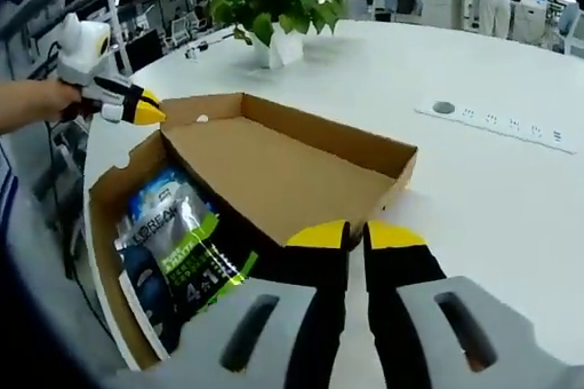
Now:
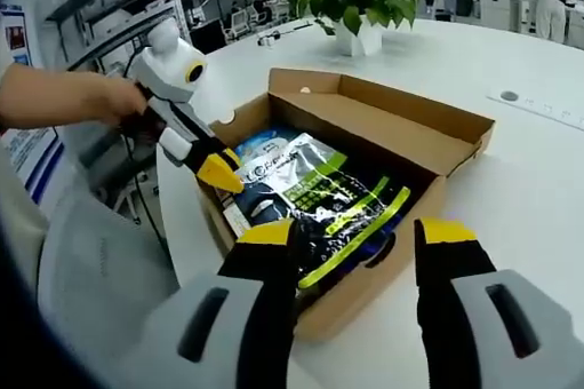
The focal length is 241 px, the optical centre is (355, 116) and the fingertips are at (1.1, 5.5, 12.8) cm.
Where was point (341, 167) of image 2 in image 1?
[211, 235]
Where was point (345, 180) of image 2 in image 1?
[214, 252]
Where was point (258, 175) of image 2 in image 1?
[143, 236]
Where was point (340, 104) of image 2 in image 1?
[239, 133]
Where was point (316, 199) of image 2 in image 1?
[188, 273]
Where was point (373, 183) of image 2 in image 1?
[241, 261]
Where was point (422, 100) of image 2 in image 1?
[331, 124]
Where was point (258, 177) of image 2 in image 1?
[143, 239]
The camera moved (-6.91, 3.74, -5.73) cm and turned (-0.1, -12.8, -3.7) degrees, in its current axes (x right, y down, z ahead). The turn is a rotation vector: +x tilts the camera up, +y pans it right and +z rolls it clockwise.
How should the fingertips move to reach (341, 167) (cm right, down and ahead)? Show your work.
In image 1: (211, 235)
Lens distortion: too large to triangulate
Depth: about 23.0 cm
Right of the camera = (x - centre x) * depth / focal length = (341 - 355) * 23.0 / 241 = -1.3 cm
Down from the camera = (y - centre y) * depth / focal length = (167 - 116) * 23.0 / 241 = 4.9 cm
From the fingertips = (right, down, depth) - fingertips = (-1.3, 4.9, 23.0) - (1.1, 5.5, 12.8) = (-2.4, -0.6, 10.2) cm
If I closed now, would that point be between the fingertips? no
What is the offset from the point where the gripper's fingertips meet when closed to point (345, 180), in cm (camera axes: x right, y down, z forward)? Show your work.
In image 1: (214, 252)
Lens distortion: too large to triangulate
Depth: about 21.5 cm
Right of the camera: about -0.9 cm
Down from the camera: about 5.9 cm
From the fingertips = (right, down, depth) - fingertips = (-0.9, 5.9, 21.5) - (1.1, 5.5, 12.8) = (-2.0, 0.4, 8.7) cm
If I closed now, would that point be between the fingertips? no
